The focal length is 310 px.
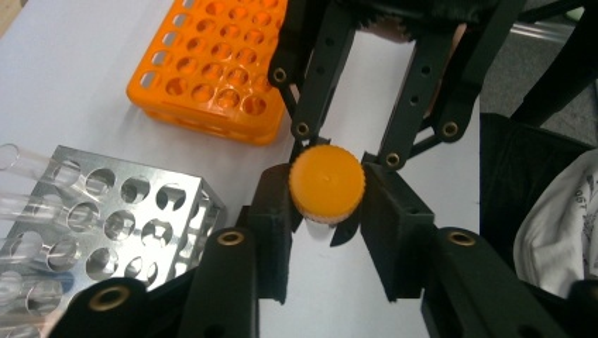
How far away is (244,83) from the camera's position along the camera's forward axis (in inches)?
9.98

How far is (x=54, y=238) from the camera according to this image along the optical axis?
17.9 centimetres

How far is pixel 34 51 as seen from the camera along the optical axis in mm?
313

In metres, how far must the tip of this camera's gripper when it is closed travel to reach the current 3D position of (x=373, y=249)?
0.032

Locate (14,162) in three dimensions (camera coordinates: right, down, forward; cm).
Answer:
(-14.7, -0.3, 15.7)

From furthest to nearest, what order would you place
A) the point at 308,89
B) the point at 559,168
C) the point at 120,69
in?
the point at 559,168, the point at 120,69, the point at 308,89

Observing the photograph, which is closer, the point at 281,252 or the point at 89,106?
the point at 281,252

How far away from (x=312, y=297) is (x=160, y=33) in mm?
259

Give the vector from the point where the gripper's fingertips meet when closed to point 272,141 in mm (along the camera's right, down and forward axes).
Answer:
(-34, -32, 176)

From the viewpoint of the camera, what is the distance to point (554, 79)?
18.01 inches

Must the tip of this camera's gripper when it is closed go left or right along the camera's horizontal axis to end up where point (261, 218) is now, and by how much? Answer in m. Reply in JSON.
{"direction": "left", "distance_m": 0.019}

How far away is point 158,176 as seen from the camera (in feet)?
0.639

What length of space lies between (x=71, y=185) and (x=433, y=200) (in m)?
0.279

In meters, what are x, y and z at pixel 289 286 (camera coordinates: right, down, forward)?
(-0.006, 0.095, 0.244)

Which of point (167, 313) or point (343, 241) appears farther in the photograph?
point (343, 241)

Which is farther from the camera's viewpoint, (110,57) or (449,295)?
(110,57)

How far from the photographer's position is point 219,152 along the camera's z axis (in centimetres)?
28.2

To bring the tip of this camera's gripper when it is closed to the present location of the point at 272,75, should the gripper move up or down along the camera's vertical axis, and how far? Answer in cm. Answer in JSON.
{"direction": "up", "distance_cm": 4.6}

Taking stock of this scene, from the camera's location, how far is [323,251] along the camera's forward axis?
0.836 ft

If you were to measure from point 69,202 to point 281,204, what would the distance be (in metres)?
0.175

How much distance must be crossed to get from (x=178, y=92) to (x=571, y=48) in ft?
1.682

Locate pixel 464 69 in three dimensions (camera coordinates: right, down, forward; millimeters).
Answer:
(59, -35, 108)

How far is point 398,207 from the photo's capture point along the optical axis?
0.075 m

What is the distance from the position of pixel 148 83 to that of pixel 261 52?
0.098m

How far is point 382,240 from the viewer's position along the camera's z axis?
3.22 inches

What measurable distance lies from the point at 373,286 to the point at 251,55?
22.0cm

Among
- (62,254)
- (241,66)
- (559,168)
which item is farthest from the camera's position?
(559,168)
